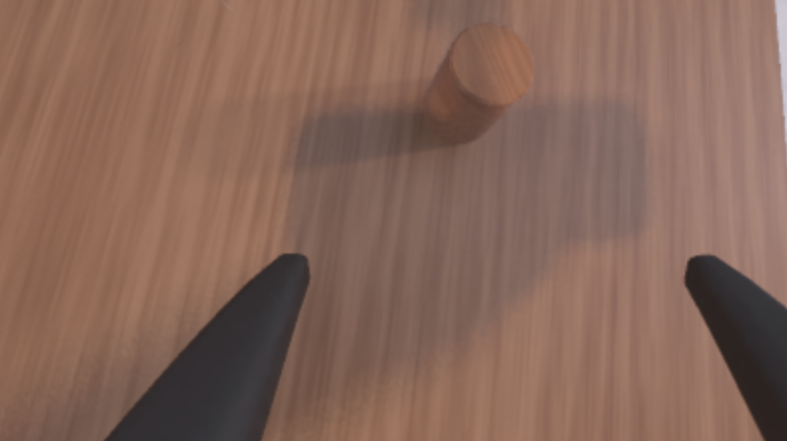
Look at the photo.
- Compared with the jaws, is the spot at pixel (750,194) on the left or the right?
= right
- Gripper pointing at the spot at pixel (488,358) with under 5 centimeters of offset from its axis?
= no
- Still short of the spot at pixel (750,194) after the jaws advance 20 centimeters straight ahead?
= no
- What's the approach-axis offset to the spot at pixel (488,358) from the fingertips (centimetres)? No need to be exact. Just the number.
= 8
